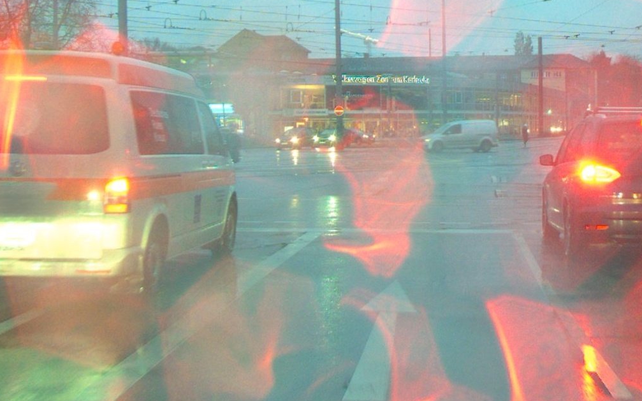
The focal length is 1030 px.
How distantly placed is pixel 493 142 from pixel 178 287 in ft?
172

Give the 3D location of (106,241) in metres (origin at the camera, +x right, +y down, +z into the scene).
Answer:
(-1.75, 0.32, 8.67)

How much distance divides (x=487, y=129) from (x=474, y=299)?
5129 centimetres

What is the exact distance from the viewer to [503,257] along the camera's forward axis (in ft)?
38.9

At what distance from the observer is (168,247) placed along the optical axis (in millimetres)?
8726

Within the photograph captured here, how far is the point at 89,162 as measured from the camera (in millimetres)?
8675

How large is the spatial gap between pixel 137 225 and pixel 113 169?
0.49m

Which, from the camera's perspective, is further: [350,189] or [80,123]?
[350,189]

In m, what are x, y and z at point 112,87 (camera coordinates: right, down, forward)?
(-1.74, -0.91, 8.76)

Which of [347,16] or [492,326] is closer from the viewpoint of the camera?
[492,326]

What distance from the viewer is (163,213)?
878cm

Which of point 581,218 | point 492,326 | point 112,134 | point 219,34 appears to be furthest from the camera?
point 219,34

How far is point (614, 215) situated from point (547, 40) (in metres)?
9.15

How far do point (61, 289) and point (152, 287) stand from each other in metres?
0.72

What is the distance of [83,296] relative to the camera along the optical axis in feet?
28.1

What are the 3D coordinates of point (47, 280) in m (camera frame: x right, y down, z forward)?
(-2.20, 0.61, 8.64)

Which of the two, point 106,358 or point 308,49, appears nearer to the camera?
point 106,358

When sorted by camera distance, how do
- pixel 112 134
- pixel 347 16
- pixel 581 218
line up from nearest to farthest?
pixel 112 134 < pixel 581 218 < pixel 347 16

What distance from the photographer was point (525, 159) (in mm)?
11822

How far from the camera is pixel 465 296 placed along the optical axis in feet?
31.4

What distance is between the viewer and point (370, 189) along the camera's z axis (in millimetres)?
67658

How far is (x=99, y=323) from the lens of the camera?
858 centimetres

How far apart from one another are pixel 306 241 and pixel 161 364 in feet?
18.4
